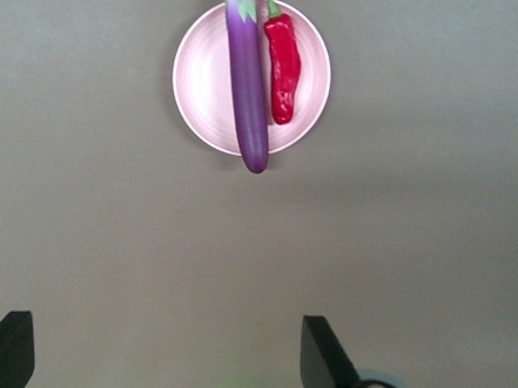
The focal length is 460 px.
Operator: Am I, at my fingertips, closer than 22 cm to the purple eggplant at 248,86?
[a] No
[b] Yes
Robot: a
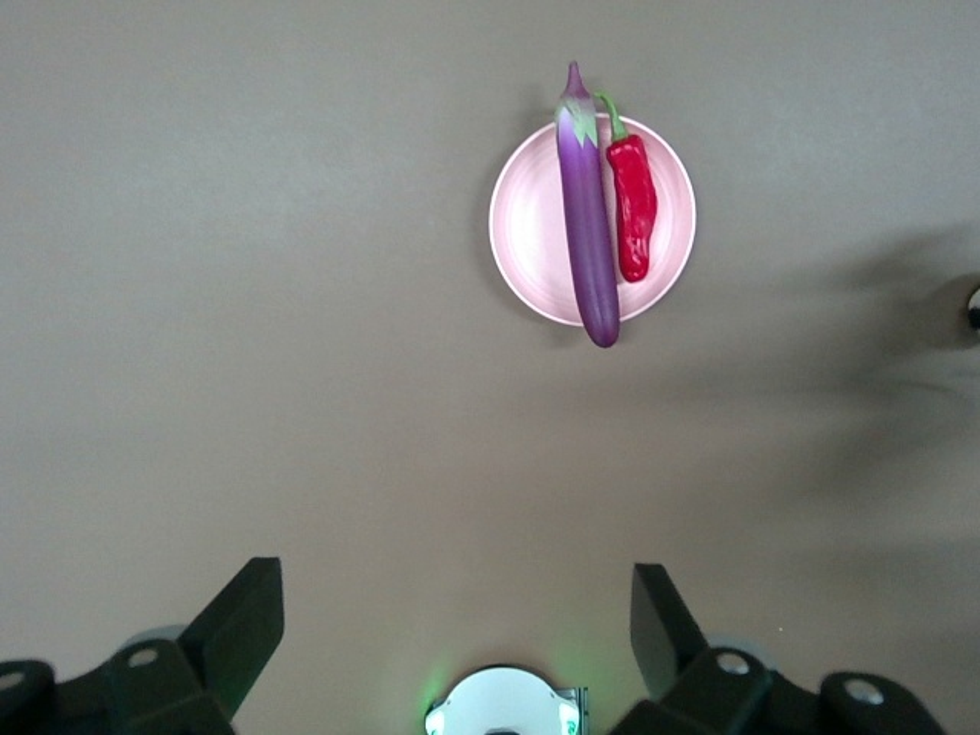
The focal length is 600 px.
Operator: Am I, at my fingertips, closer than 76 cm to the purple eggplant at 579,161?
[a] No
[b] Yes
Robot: b
